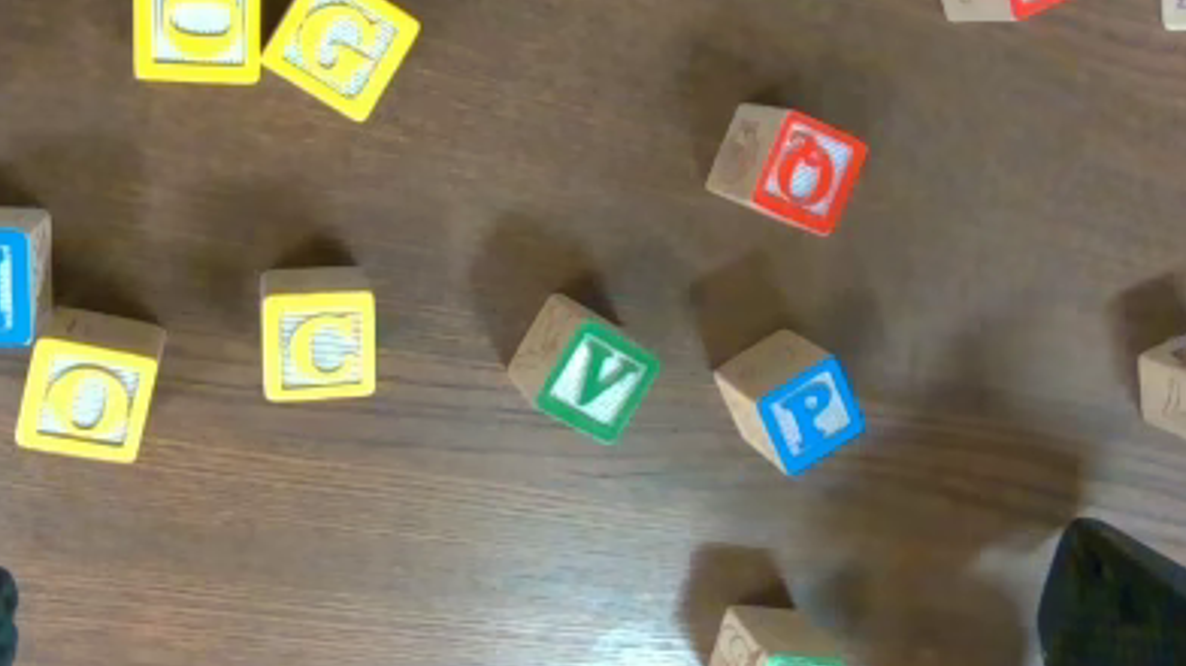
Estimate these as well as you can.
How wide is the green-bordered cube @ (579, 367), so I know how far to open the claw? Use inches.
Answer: roughly 1.5in
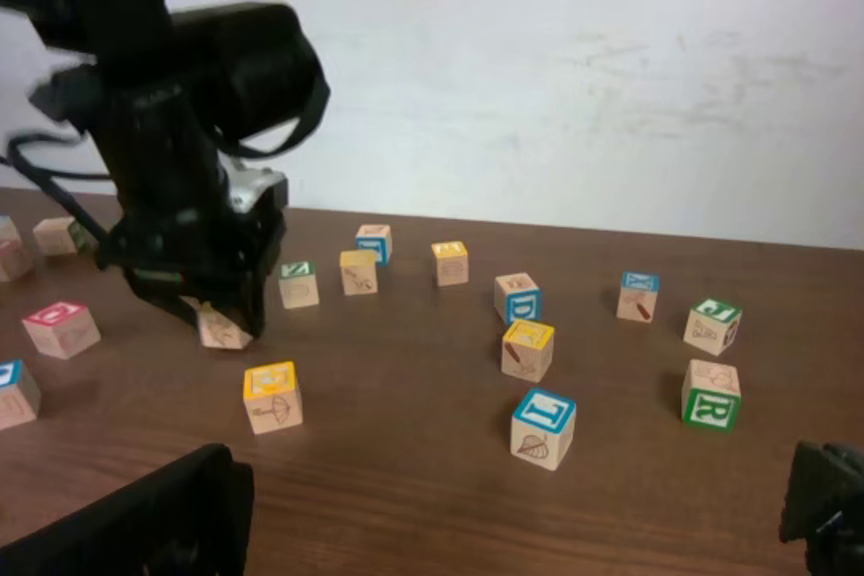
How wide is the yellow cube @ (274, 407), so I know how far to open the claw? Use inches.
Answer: roughly 1.2in
